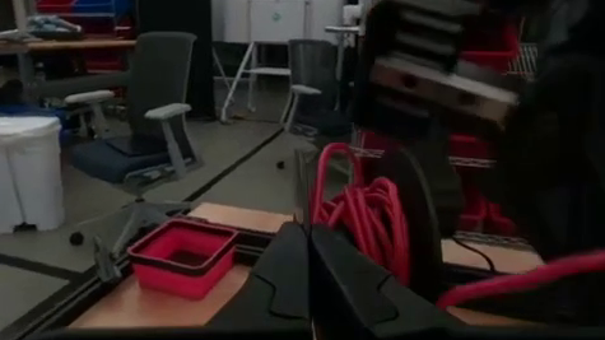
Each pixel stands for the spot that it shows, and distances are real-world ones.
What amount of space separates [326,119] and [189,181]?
1.097 metres

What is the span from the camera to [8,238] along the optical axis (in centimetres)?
211.5

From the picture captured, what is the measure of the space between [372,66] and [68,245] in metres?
2.334

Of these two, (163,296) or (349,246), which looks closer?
(349,246)

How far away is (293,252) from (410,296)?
0.085ft

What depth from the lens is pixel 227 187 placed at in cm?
289.1

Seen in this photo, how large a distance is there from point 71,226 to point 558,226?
257.5 centimetres

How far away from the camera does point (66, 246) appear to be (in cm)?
207.2

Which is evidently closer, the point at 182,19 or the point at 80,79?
the point at 80,79

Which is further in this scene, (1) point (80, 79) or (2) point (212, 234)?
(1) point (80, 79)

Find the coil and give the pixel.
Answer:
[355, 200]

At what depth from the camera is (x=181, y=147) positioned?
195.1 cm

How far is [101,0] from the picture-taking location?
4385 millimetres

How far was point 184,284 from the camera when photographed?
1.622 feet

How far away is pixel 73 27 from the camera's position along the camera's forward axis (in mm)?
3560

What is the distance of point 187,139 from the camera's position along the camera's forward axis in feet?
6.516

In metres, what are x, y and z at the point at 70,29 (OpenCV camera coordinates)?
(-2.067, -1.248, 3.521)

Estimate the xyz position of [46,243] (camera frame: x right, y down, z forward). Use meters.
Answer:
(-1.354, 0.391, 2.077)
